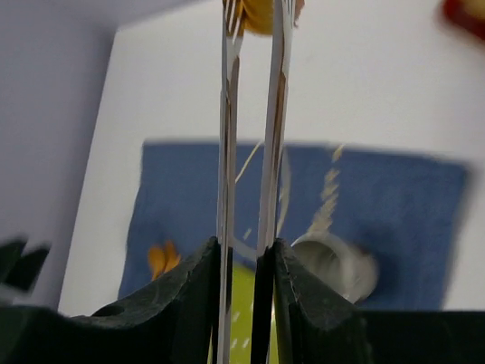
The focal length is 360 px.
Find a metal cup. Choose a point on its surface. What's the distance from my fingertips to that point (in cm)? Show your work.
Where the fingertips would meet: pixel (246, 245), depth: about 14.9 cm
Metal cup: pixel (347, 270), depth: about 32.3 cm
Ahead = object depth - fingertip depth = 32.3 - 14.9 = 17.4 cm
Right of the fingertips: about 8.5 cm
Down from the fingertips: about 4.4 cm
Total distance = sqrt(ahead^2 + right^2 + down^2) = sqrt(17.4^2 + 8.5^2 + 4.4^2) = 19.9 cm
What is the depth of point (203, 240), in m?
0.547
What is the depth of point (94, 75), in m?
0.875
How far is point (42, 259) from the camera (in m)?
0.538
